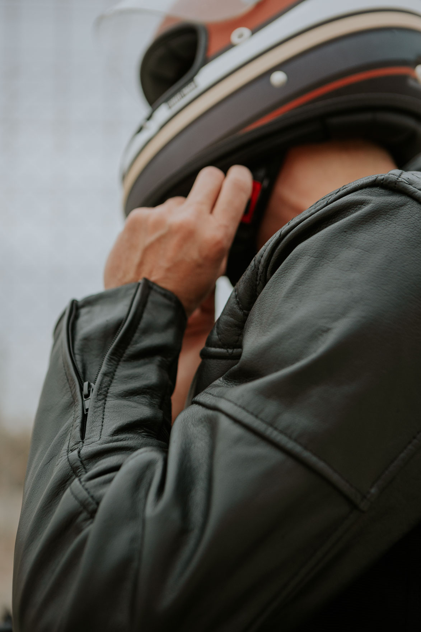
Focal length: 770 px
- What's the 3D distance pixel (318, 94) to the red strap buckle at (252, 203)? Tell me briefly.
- Around 3.6 in.
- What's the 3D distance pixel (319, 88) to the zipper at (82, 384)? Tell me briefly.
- Around 11.1 in.
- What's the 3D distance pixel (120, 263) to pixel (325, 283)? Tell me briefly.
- Around 8.2 in.
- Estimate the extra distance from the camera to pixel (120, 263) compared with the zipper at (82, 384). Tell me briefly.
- That's about 4.3 in.
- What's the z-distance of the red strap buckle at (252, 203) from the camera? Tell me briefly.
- About 22.8 in.
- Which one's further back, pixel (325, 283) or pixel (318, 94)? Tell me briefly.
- Pixel (318, 94).
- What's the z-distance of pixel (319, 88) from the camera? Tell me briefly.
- 22.1 in from the camera.
